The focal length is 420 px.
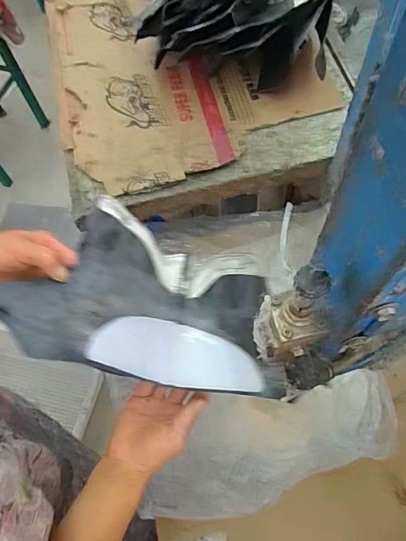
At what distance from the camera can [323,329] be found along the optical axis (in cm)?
27.2

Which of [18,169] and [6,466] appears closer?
[6,466]

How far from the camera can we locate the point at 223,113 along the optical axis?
29.69 inches

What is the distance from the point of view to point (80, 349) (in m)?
0.386

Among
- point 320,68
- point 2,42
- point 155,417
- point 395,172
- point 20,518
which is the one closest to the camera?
point 395,172

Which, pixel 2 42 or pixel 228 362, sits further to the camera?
pixel 2 42

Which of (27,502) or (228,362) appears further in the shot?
(228,362)

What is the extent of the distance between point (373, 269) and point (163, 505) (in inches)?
20.26

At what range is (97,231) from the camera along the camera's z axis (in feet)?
1.476

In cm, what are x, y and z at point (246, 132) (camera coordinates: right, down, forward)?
(7.9, -22.9, 73.3)

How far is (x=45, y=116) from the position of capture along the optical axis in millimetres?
1762

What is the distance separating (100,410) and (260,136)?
3.196ft

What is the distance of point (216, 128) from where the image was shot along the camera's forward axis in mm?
740

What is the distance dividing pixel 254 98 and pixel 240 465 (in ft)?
2.010

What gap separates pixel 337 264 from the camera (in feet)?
0.761

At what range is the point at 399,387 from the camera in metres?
0.618

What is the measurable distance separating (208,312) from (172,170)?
29.9 cm

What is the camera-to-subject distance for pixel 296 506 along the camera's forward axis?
56.5cm

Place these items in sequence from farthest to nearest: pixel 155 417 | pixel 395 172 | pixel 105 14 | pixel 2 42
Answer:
pixel 2 42
pixel 105 14
pixel 155 417
pixel 395 172

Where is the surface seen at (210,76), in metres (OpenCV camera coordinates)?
(0.020, -0.336, 0.776)

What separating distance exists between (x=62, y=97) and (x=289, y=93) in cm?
40.9

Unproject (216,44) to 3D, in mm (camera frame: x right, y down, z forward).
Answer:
(26, -341, 680)

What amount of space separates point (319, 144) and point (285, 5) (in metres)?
0.233
